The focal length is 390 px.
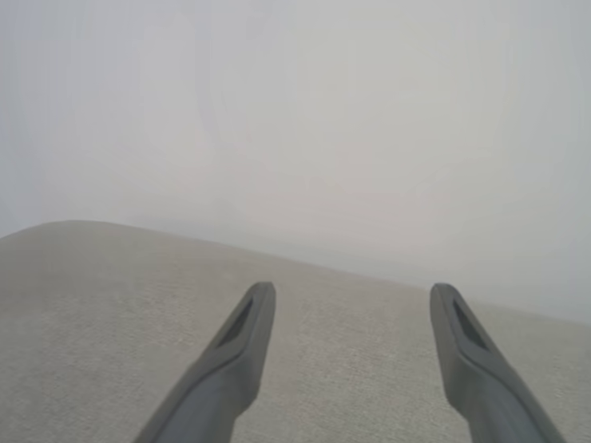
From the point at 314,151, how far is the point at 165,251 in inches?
9.57

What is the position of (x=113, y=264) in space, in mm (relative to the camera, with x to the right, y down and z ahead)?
(-211, 51, 495)

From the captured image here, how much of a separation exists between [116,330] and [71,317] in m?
0.056

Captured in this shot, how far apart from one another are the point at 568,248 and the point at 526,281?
0.243 ft

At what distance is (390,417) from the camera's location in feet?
0.906

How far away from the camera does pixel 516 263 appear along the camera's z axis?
1.735 ft

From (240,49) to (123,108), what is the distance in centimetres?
24.5

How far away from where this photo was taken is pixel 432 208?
0.547 metres

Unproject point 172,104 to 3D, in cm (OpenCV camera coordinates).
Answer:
(-18.7, -18.0, 64.6)

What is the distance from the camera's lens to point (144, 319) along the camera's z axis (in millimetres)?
395

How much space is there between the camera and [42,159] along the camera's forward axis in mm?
816

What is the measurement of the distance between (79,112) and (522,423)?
31.84 inches

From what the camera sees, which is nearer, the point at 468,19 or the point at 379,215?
the point at 468,19

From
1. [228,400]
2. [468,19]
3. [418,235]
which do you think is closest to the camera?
[228,400]

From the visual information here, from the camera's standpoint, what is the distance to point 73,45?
2.196 feet

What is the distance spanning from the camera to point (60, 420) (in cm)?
29.9

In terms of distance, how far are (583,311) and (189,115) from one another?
25.77 inches

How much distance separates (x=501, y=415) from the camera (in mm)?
65

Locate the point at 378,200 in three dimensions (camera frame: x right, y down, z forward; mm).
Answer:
(124, -30, 576)

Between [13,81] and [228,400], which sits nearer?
[228,400]

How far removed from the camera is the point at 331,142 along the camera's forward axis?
565 mm

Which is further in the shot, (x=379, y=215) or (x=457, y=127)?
(x=379, y=215)

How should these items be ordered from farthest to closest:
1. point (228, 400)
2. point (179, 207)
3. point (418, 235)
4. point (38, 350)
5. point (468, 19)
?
point (179, 207), point (418, 235), point (468, 19), point (38, 350), point (228, 400)
